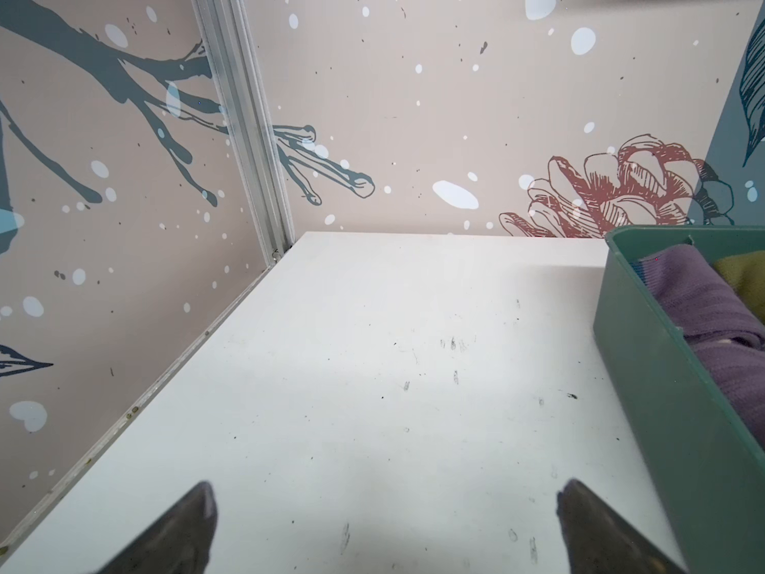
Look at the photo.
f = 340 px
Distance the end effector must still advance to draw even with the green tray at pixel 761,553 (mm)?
7
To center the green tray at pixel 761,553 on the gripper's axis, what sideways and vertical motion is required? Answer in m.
right 0.131, down 0.039
